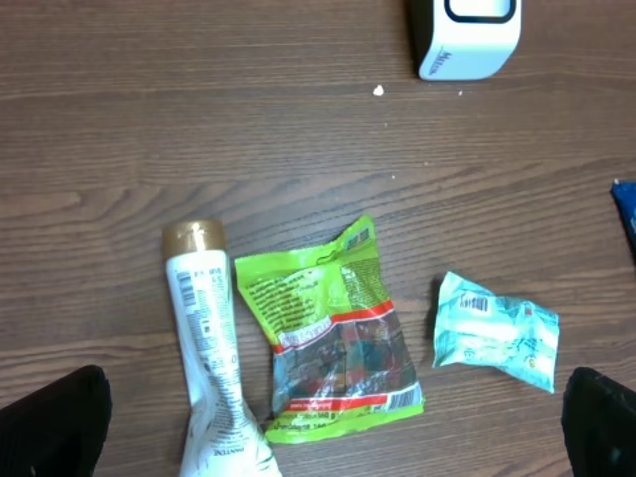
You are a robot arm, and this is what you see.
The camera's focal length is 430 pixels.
How far does the arm still need to advance before the fingertips are even with the tube?
=> 5.3 in
Looking at this photo, what's the depth of the green packet at (347,390)?
=> 13.6 in
teleop check: sideways distance from claw to the tube?
=> left: 2.8 in
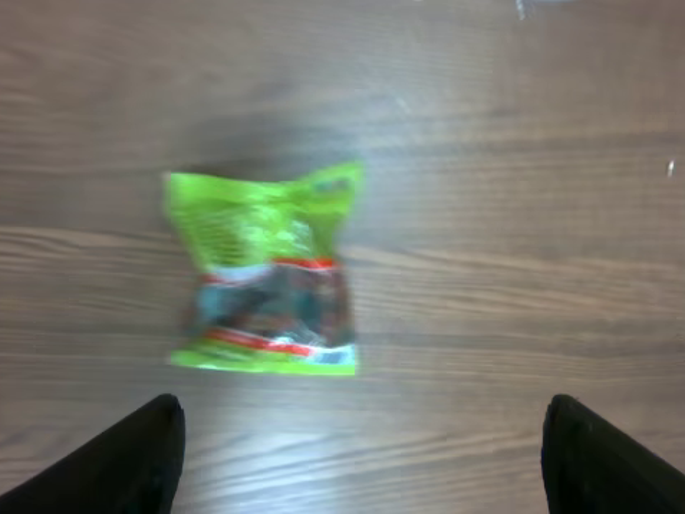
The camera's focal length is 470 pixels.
How far does the arm still need to advance before the fingertips are even with the green packet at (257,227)?
=> 8.5 in
teleop check: sideways distance from claw to the green packet?
=> left: 2.6 in
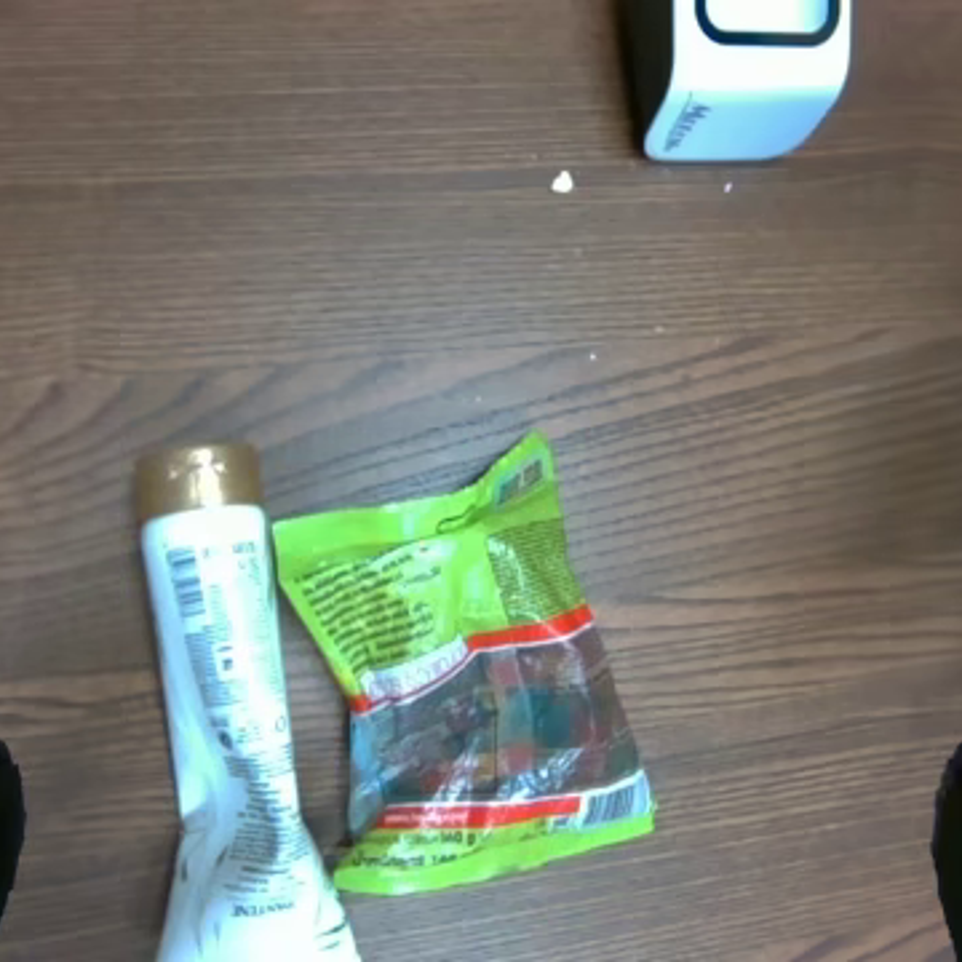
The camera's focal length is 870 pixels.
How far does the arm still need to advance before the fingertips are even with the green packet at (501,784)?
=> 7.2 in
teleop check: sideways distance from claw to the tube?
=> left: 3.0 in
